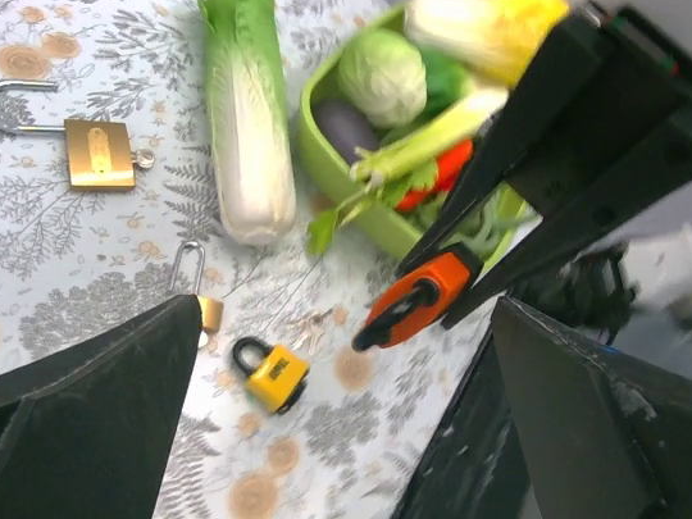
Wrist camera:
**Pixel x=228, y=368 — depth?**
0.434 metres

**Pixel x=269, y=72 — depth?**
0.480 metres

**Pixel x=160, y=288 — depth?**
0.430 metres

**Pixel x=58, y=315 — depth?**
0.384 metres

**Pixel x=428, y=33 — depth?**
0.589 metres

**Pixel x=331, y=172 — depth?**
0.495 metres

